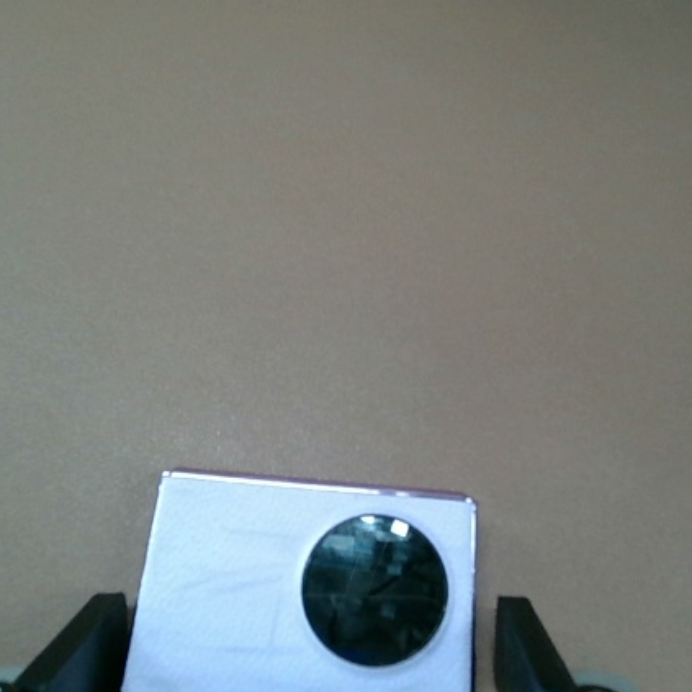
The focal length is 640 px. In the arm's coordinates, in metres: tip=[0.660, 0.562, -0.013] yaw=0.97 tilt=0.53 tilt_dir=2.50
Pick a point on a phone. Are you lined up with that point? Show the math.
Phone: at (301, 624)
Where the gripper would land: (319, 612)
Offset right in the image ≈ -0.004 m
Offset up in the image ≈ -0.004 m
Image right, in the arm's axes = (cos(yaw), sin(yaw)) = (cos(0.97), sin(0.97)) = (0.565, 0.825)
Image up, in the arm's axes = (-sin(yaw), cos(yaw)) = (-0.825, 0.565)
Move = offset right * image right + offset up * image up = -0.004 * (0.565, 0.825) + (-0.004) * (-0.825, 0.565) = (0.001, -0.006) m
Target = tip + move = (0.660, 0.562) + (0.001, -0.006) = (0.661, 0.556) m
Length of the move = sqrt(0.001^2 + (-0.006)^2) = 0.006 m
Lined up (within 0.02 m)? 0.006 < 0.02, so yes
